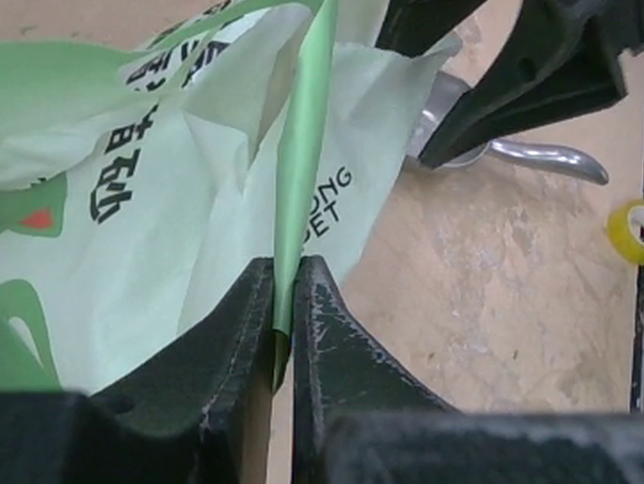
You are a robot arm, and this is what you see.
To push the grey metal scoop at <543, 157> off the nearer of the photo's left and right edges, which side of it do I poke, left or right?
left
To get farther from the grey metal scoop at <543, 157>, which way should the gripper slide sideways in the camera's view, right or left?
left
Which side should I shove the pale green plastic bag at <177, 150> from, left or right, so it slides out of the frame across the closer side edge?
right
